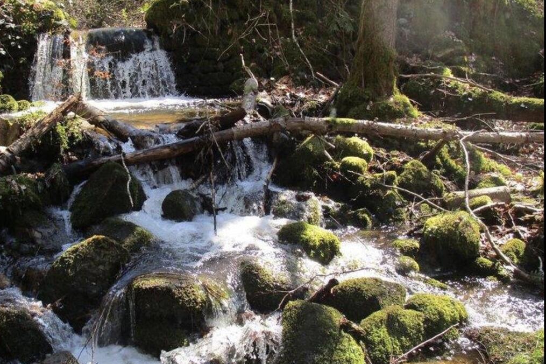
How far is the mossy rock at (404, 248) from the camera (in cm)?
634.8
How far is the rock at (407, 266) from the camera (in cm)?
600.4
